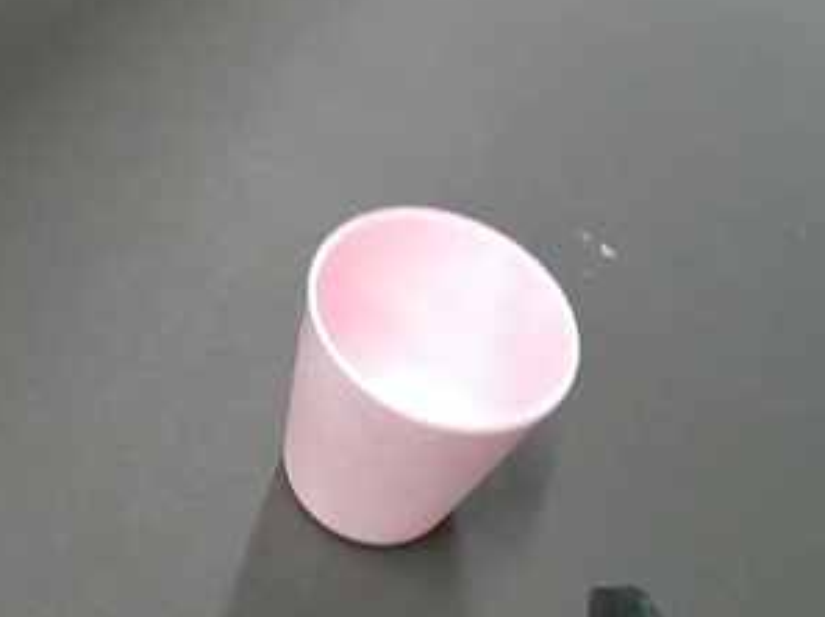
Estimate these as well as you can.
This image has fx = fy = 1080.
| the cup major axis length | 0.10 metres |
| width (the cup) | 0.07 metres |
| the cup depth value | 0.33 metres |
